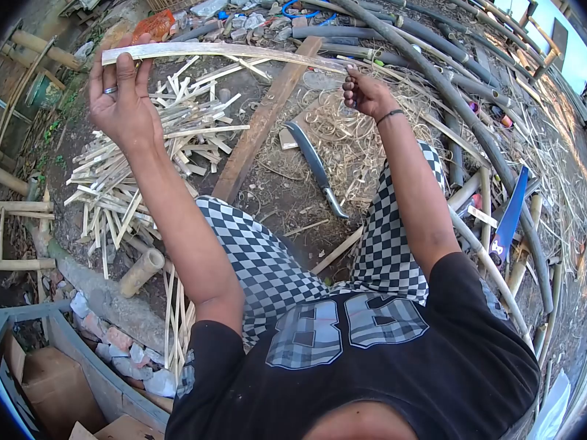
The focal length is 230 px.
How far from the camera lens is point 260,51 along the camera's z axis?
255 millimetres

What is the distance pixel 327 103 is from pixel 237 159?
0.39 m

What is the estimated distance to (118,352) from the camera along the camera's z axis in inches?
24.09

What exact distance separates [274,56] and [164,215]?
0.28m

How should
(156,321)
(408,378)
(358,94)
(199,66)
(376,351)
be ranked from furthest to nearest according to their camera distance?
(199,66) > (156,321) > (358,94) > (376,351) > (408,378)

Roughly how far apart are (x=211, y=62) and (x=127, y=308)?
117.7cm

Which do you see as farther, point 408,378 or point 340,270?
point 340,270

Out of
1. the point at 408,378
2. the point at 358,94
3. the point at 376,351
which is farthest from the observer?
the point at 358,94

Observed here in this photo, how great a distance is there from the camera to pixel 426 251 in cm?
30.6

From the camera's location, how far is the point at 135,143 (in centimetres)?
18.7

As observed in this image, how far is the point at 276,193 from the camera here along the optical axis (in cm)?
75.3

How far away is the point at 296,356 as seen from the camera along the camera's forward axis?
238 millimetres

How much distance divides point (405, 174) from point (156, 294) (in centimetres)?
88.7

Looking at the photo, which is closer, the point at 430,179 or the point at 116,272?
the point at 430,179

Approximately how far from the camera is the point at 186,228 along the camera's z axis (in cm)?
26.4

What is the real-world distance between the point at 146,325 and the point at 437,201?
0.94m

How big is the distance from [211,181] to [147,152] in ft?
1.93

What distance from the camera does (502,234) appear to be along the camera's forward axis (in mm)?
627

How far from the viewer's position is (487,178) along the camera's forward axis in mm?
647

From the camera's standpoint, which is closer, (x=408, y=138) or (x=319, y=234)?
(x=408, y=138)

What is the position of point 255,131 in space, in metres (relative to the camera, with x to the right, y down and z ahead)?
(-0.131, -0.302, 0.726)

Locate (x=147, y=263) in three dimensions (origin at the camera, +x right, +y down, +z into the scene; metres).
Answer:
(-0.487, 0.147, 0.631)

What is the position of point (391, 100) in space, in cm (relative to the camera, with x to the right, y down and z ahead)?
(18.0, -22.0, 34.7)
